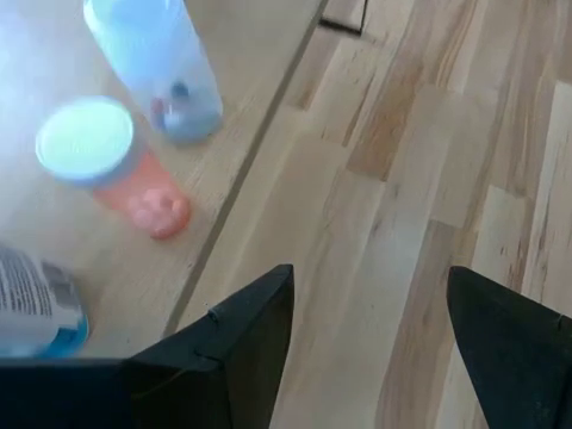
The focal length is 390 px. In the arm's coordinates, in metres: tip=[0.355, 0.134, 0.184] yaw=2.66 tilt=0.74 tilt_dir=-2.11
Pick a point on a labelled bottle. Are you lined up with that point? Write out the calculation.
Labelled bottle: pixel (13, 303)
Where the gripper would land, going straight down: (344, 343)
Gap right in the image ≈ -0.105 m
Gap up in the image ≈ -0.004 m
Image right, in the arm's axes = (cos(yaw), sin(yaw)) = (cos(2.66), sin(2.66)) = (-0.886, 0.463)
Image up, in the arm's axes = (-sin(yaw), cos(yaw)) = (-0.463, -0.886)
Move = gap right · image right + gap up · image up = -0.105 · (-0.886, 0.463) + (-0.004) · (-0.463, -0.886) = (0.095, -0.045) m
New position = tip + move = (0.355, 0.134) + (0.095, -0.045) = (0.450, 0.089) m
Length of the move = √(0.095² + (-0.045)²) = 0.105 m
Lined up (within 0.02 m)? 0.105 ≥ 0.02, so no
